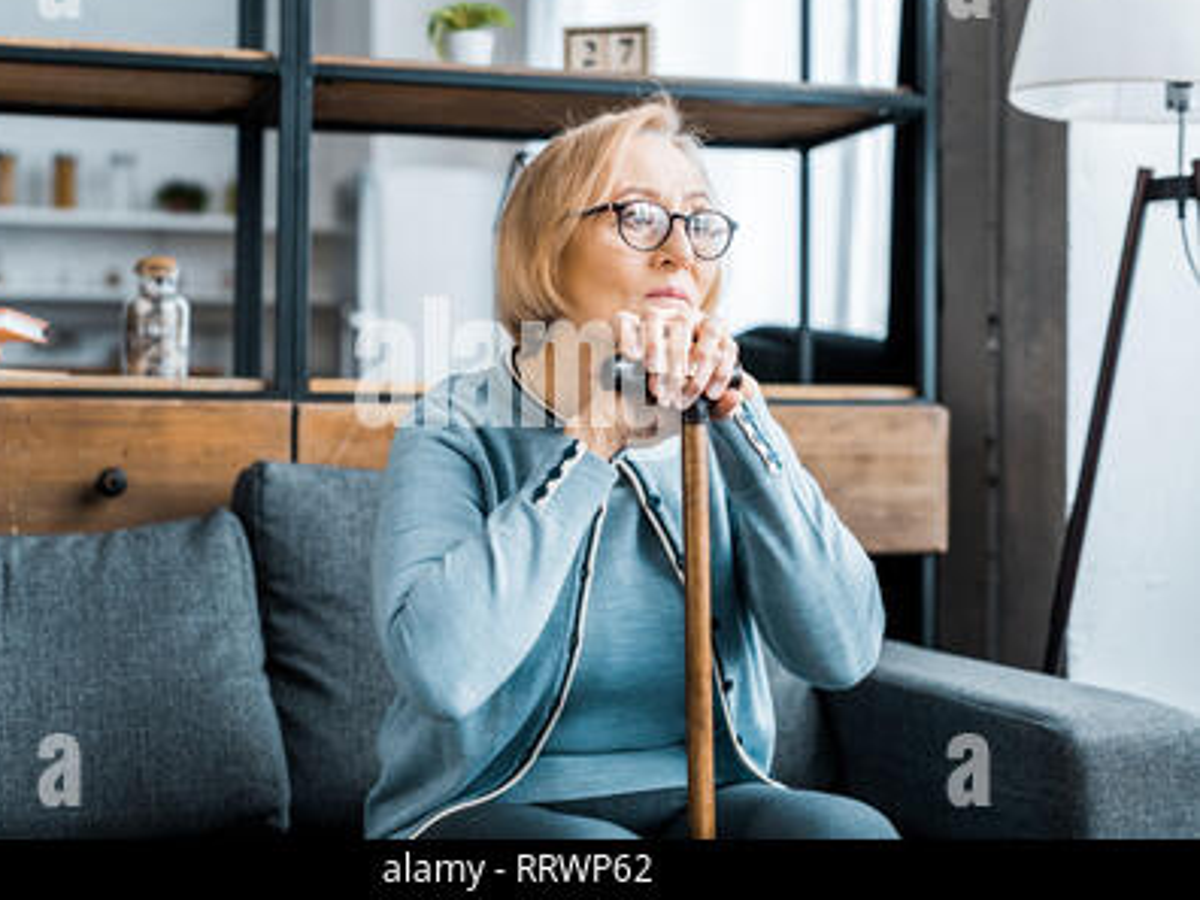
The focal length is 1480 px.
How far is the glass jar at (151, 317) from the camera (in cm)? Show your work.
Opposite edges: (160, 256), (154, 377)
Physical span ≈ 17.7 cm
Span in the image = √((160 - 154)² + (377 - 256)²) = 121 px
Depth = focal length · physical span / span in the image = 1480 · 17.7 / 121 = 216.5 cm
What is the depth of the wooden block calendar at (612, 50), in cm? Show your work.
Opposite edges: (563, 49), (650, 49)
Physical span ≈ 13.7 cm
Span in the image = 650 - 563 = 87 px
Depth = focal length · physical span / span in the image = 1480 · 13.7 / 87 = 233.1 cm
